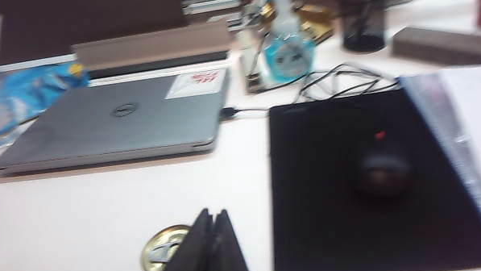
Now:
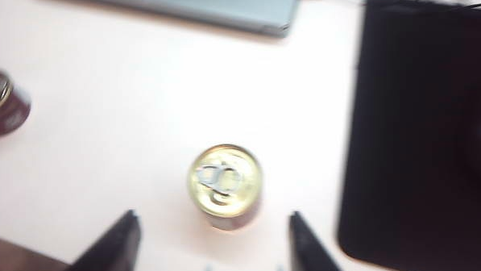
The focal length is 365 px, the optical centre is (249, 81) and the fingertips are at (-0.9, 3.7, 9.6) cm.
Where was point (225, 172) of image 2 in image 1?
[171, 247]
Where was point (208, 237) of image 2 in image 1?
out of view
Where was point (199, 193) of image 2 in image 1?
[151, 269]
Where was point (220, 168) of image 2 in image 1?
[167, 245]
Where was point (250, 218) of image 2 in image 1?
out of view
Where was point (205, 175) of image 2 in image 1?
[156, 254]
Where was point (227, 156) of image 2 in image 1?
[171, 235]
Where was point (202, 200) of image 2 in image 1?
out of view
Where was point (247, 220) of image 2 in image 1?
out of view
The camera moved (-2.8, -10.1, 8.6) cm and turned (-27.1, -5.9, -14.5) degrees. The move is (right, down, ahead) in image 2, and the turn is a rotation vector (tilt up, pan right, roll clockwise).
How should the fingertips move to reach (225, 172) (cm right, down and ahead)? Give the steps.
In image 1: (171, 247)
Lens distortion: small
With the camera's turn undone = (171, 247) rotated by (27.1, 5.9, 14.5) degrees = (200, 47)
Disparity in y = 47 - 172 = -125 px
Pixels from centre = 47 - 81 = -34 px
Depth = (focal length * move down - pixels from centre * move ahead) / disparity = (365 * (-10.1) - (-34) * 8.6) / (-125) = (-3686.5 - (-292.4)) / (-125) = -3394.1 / (-125) = 27.2 cm
Right of the camera = (x - centre x) * depth / focal length = (225 - 249) * 27.2 / 365 = -1.8 cm
Down from the camera = (y - centre y) * depth / focal length = (172 - 81) * 27.2 / 365 = 6.8 cm
From the fingertips = (right, down, depth) - fingertips = (-1.8, 6.8, 27.2) - (-0.9, 3.7, 9.6) = (-0.9, 3.1, 17.6) cm
Would the fingertips close on that exact spot? no
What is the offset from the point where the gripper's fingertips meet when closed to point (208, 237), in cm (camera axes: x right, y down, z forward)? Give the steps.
In image 1: out of view, so can't triangulate
Estimated depth ≈ 27.4 cm
Right of the camera = (x - centre x) * depth / focal length = (208 - 249) * 27.4 / 365 = -3.1 cm
Down from the camera = (y - centre y) * depth / focal length = (237 - 81) * 27.4 / 365 = 11.7 cm
From the fingertips = (right, down, depth) - fingertips = (-3.1, 11.7, 27.4) - (-0.9, 3.7, 9.6) = (-2.2, 8.0, 17.8) cm
Would the fingertips close on that exact spot? no
